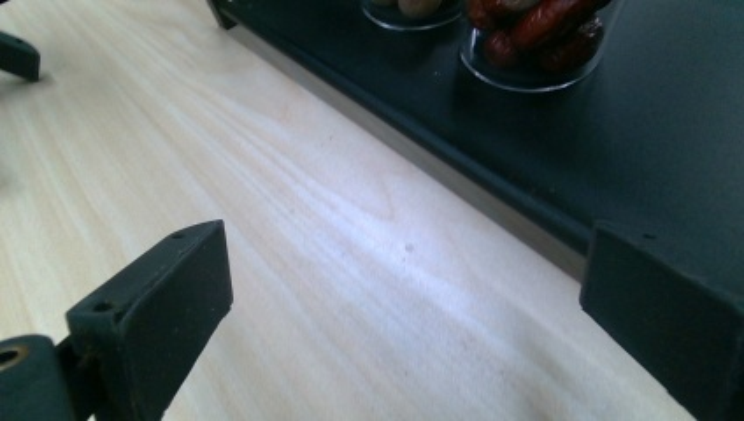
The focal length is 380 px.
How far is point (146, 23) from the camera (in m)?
0.260
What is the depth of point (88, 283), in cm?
15.7
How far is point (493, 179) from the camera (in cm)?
14.4
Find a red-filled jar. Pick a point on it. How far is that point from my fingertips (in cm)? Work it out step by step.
Where the fingertips would meet: at (401, 232), depth ≈ 11.2 cm
Red-filled jar: at (534, 44), depth ≈ 15.1 cm
Ahead = object depth − fingertip depth = 15.1 − 11.2 = 3.9 cm
Right of the fingertips ≈ 5.6 cm
Down from the fingertips ≈ -7.2 cm
Distance = √(ahead² + right² + down²) = √(3.9² + 5.6² + (-7.2)²) = 9.9 cm
